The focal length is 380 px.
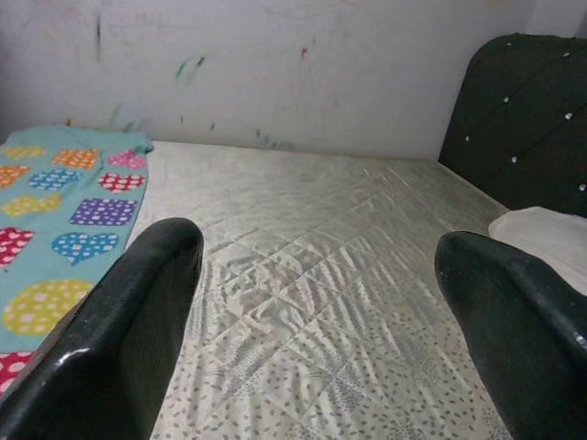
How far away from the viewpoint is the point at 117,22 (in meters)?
1.214

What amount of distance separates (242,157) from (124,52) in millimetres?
526

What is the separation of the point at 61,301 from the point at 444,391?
2.046 feet

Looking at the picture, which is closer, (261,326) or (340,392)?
(340,392)

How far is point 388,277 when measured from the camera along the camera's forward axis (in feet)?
2.650

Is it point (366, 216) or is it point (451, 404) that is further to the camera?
point (366, 216)

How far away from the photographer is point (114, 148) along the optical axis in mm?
1197

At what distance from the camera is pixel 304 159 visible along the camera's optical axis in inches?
55.85

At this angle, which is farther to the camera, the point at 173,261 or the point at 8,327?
the point at 8,327

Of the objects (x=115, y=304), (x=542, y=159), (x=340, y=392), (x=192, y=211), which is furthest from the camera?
(x=542, y=159)

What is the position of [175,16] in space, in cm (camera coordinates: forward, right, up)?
(123.7, -40.6, 67.6)

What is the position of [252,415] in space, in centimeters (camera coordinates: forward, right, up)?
(48.1, -5.8, -25.6)

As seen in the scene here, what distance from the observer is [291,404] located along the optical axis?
50.4 centimetres

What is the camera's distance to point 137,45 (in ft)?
4.110

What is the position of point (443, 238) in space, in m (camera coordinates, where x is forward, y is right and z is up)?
(0.100, 0.039, -0.005)

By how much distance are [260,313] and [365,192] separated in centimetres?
68.4

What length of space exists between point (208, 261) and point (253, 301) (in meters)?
0.146

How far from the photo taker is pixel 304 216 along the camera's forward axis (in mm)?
1002

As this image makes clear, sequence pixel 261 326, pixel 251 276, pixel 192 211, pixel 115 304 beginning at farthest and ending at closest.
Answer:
pixel 192 211, pixel 251 276, pixel 261 326, pixel 115 304

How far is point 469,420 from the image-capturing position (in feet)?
1.707

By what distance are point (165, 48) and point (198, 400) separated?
3.883ft

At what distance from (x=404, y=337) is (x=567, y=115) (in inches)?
35.16

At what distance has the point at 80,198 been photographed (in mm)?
908
